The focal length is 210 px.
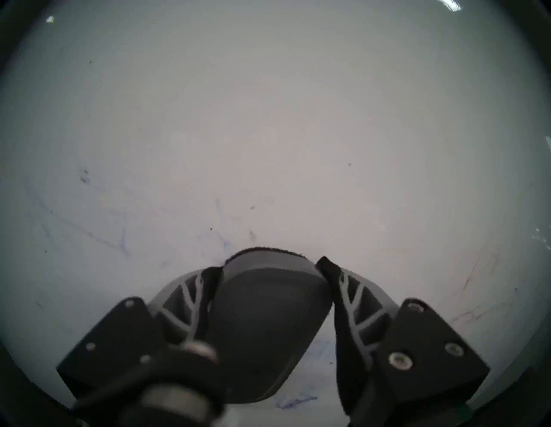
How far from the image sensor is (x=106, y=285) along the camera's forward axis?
0.10 m

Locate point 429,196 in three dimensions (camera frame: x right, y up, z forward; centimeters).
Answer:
(8.0, 0.8, 10.0)

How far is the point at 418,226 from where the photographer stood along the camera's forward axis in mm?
106

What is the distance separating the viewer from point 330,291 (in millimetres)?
105

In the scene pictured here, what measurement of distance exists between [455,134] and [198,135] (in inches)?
4.69

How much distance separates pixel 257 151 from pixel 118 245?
78 mm

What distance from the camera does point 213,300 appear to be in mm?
104

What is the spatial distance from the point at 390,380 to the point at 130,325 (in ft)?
0.26

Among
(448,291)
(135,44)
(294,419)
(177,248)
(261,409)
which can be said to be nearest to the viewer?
(135,44)

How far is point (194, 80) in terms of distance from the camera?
2.76 inches

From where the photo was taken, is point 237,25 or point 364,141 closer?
point 237,25

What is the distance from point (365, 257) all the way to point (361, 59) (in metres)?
0.09

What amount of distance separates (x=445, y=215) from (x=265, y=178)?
0.10 m

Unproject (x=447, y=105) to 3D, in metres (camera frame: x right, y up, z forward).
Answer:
(0.081, 0.050, 0.083)

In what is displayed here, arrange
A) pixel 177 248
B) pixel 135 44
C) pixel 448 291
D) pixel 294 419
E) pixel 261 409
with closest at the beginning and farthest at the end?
pixel 135 44 → pixel 177 248 → pixel 448 291 → pixel 261 409 → pixel 294 419

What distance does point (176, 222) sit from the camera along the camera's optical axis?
0.09 meters

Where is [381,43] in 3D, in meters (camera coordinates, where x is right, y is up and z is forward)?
(0.043, 0.067, 0.071)

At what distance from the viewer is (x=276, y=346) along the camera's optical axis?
0.11 metres

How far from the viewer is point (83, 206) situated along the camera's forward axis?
81mm

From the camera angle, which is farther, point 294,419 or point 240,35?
point 294,419

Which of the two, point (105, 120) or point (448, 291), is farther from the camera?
point (448, 291)

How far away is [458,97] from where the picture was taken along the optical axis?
0.266 ft
